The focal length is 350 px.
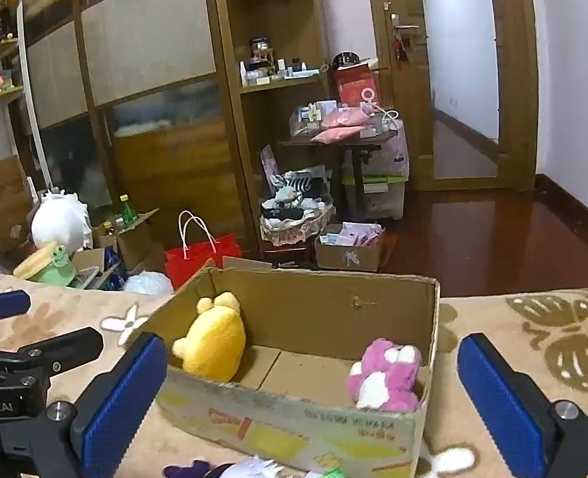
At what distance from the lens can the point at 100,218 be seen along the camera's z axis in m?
1.609

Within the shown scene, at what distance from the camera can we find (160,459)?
0.271 m

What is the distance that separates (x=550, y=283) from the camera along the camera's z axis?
3.464 feet

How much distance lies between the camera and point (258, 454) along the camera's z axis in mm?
261

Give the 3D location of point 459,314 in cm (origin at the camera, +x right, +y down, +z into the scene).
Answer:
(19.4, 8.9, 37.4)

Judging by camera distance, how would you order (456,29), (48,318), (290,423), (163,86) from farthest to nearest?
(456,29)
(163,86)
(48,318)
(290,423)

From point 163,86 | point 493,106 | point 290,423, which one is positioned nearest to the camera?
point 290,423

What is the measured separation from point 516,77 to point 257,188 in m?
1.490

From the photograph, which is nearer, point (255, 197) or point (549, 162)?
point (255, 197)

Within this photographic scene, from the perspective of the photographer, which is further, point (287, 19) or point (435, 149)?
point (435, 149)

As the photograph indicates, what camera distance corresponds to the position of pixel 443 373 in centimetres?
31.1

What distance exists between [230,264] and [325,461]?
792 millimetres

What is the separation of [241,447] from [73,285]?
914 mm

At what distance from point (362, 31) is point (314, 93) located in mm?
519

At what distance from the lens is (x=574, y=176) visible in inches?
52.09

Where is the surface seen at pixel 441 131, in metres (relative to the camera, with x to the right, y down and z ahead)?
(0.820, -0.600, 1.772)

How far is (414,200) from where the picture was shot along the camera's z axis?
1842 millimetres

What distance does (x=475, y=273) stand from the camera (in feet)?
3.944

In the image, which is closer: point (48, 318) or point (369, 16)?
point (48, 318)

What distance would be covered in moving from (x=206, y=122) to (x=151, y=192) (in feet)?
1.464

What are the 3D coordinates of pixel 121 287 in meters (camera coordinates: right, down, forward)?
(-0.606, 0.168, 1.120)

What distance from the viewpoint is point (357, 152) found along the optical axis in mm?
1235

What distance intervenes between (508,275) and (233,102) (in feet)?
4.027
